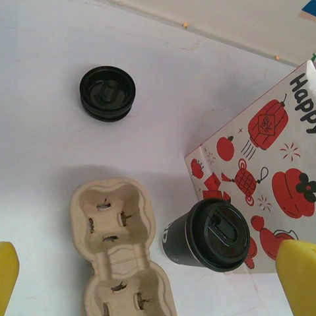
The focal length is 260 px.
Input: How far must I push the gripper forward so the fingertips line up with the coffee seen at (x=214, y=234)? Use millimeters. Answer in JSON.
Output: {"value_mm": 163}
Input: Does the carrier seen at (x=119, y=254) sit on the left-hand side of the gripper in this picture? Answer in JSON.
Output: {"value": true}
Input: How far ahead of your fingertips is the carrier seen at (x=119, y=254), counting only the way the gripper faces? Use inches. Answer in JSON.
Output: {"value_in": 6.4}
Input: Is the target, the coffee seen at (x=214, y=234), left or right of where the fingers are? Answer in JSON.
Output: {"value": "right"}
